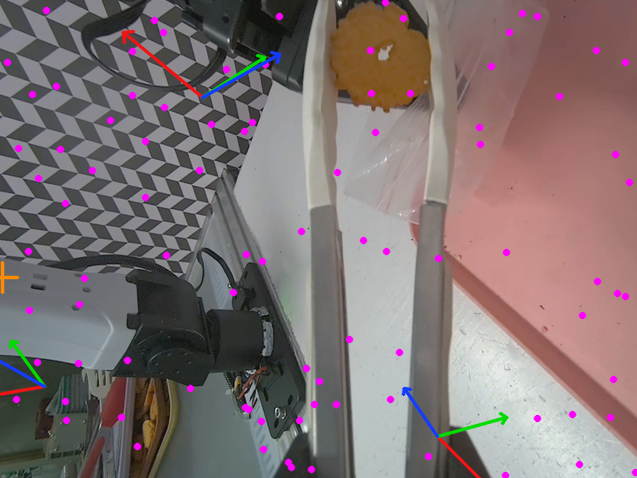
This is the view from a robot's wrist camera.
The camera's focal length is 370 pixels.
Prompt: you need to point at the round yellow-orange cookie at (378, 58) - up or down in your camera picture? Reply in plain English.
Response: Up.

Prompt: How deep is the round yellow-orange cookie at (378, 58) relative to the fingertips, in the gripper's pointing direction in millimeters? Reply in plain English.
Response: Estimated 66 mm.

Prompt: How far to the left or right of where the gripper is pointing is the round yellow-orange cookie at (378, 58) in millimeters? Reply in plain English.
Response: For the round yellow-orange cookie at (378, 58): 3 mm right.

